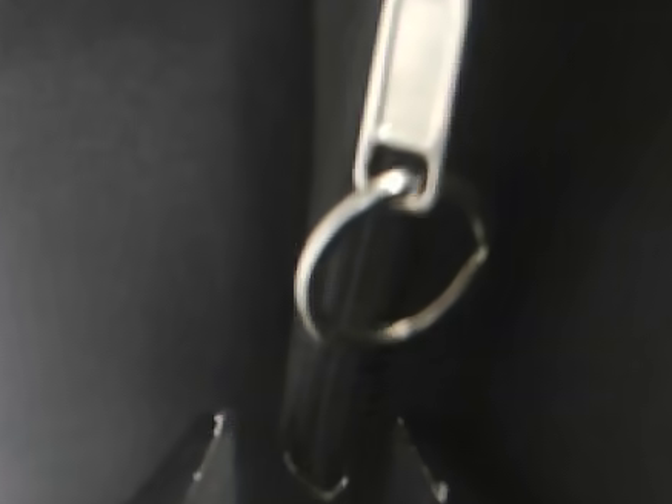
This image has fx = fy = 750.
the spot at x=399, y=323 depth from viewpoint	4 in
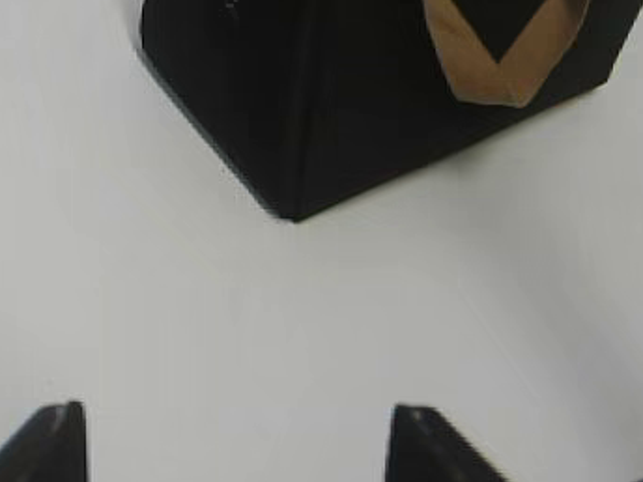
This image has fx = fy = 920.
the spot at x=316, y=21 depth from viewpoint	15 in
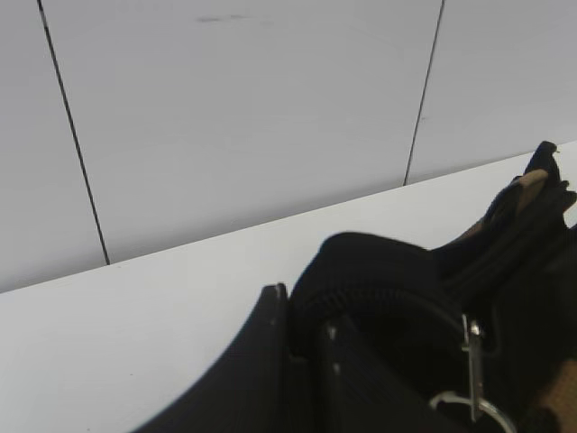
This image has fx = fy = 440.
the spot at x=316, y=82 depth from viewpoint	18 in
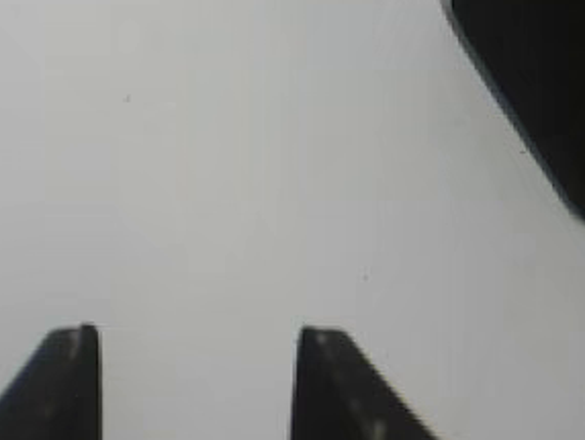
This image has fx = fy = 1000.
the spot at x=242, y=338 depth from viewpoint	15 in
